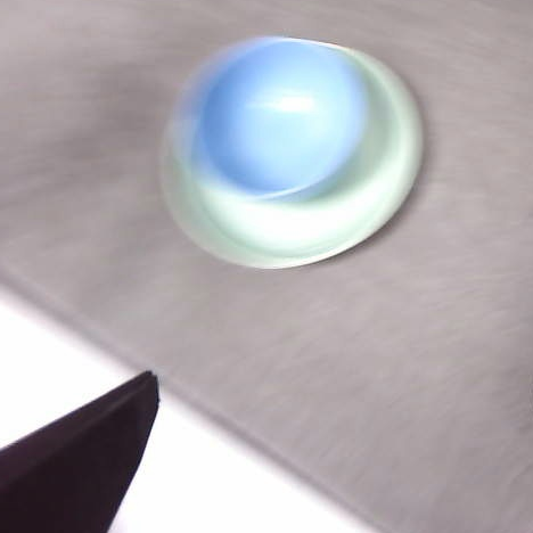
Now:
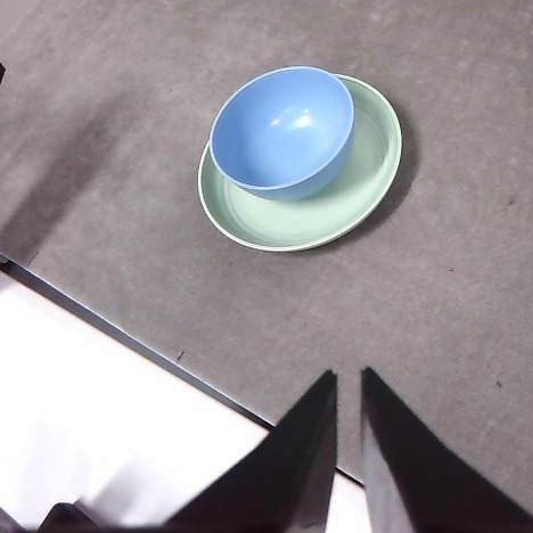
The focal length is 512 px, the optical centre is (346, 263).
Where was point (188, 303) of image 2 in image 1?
[171, 318]
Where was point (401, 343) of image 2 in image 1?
[414, 376]
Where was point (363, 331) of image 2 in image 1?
[372, 360]
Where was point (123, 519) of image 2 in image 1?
out of view
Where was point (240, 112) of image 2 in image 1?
[226, 95]
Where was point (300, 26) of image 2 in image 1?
out of view
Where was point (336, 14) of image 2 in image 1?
out of view
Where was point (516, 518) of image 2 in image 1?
on the gripper
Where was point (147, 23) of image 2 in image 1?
out of view
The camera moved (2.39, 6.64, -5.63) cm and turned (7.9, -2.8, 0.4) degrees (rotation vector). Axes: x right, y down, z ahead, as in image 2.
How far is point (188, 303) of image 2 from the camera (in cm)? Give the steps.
Same point in image 1: (171, 318)
Lens distortion: small
Corrected for the turn = (171, 318) rotated by (-7.9, 2.8, -0.4) degrees = (195, 391)
Shift in y = 391 - 303 = 88 px
Pixels from centre = 391 - 263 = 128 px
Depth = (focal length * move down - pixels from centre * move ahead) / shift = (512 * 6.64 - 128 * (-5.63)) / 88 = (3399.68 - (-720.64)) / 88 = 4120.32 / 88 = 46.8 cm
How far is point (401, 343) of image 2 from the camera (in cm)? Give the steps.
Same point in image 1: (414, 376)
Lens distortion: small
Corrected for the turn = (414, 376) rotated by (-7.9, 2.8, -0.4) degrees = (444, 454)
Shift in y = 454 - 343 = 111 px
Pixels from centre = 454 - 263 = 191 px
Depth = (focal length * move down - pixels from centre * move ahead) / shift = (512 * 6.64 - 191 * (-5.63)) / 111 = (3399.68 - (-1075.33)) / 111 = 4475.01 / 111 = 40.3 cm
